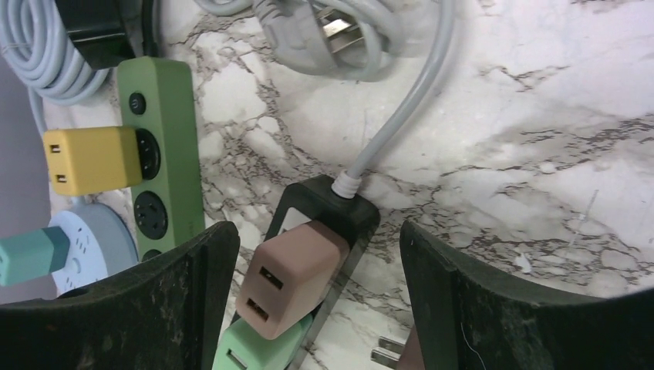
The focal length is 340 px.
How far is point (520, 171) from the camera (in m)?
0.155
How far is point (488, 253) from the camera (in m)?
0.167
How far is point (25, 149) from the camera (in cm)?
37.9
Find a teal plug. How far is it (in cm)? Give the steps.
Position in the image: (32, 250)
Edges: (27, 233), (38, 277)
Apparent size = sqrt((38 - 27)^2 + (277 - 233)^2) = 45 px
Real size: about 4.2 cm
Distance from the camera = focal length * real size / apparent size = 340 * 4.2 / 45 = 31.7 cm
